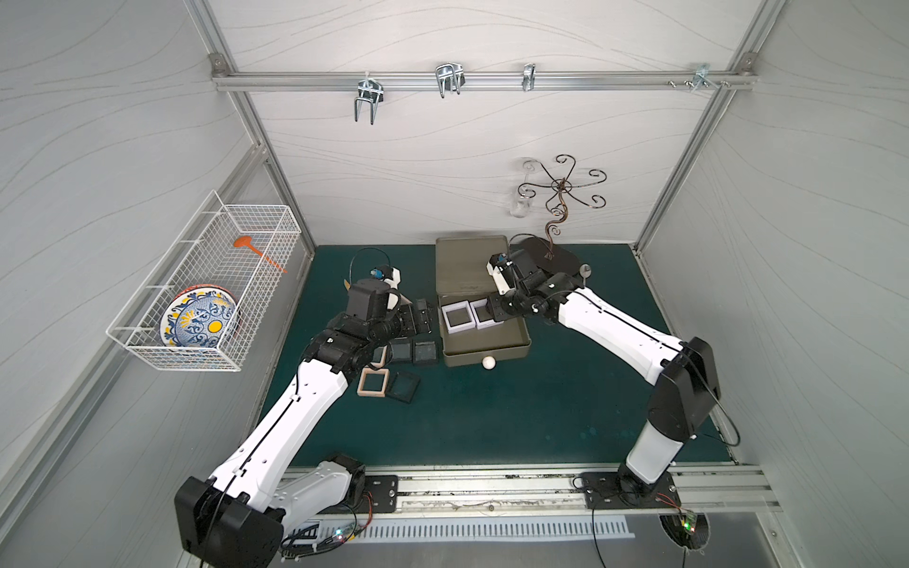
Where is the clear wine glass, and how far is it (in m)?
(527, 167), 0.974 m
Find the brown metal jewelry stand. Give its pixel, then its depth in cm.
(547, 255), 118.7 cm
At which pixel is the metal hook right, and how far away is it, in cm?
(701, 74), 78.0 cm
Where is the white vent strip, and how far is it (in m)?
(308, 531), 0.731 m
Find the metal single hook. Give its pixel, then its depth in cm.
(529, 78), 79.9 cm
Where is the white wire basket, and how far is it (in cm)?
(205, 302), 63.3 cm
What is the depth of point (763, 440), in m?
0.780
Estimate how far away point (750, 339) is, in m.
0.785
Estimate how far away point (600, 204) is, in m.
0.884
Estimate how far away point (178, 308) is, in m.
0.606
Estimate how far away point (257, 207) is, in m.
0.772
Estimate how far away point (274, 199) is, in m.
1.053
